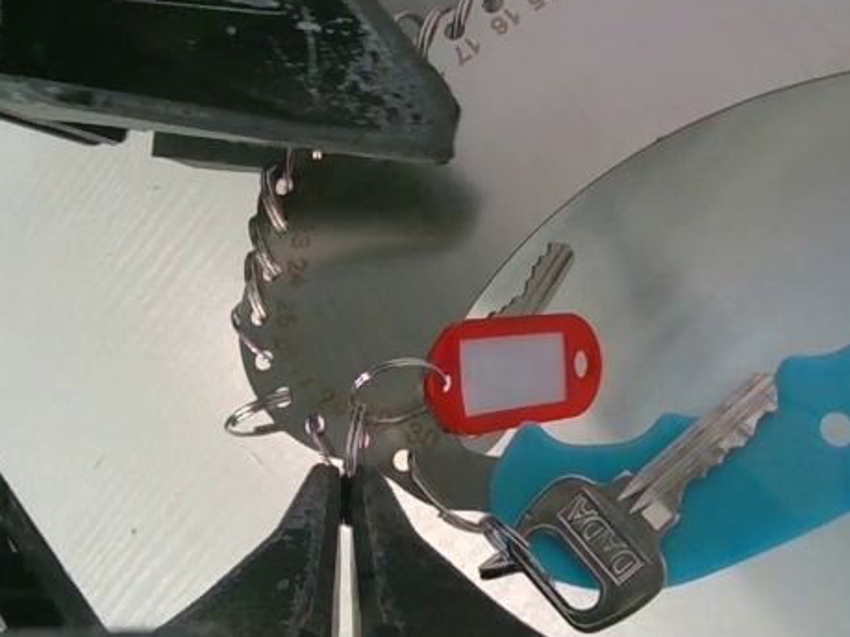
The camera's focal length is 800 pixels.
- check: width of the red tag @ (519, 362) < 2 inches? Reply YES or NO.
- YES
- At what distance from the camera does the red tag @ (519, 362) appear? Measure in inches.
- 5.6 inches
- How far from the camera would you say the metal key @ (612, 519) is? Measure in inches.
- 5.2 inches
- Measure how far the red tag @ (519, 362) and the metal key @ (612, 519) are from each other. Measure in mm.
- 31 millimeters
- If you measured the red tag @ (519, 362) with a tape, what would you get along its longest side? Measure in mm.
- 32 millimeters
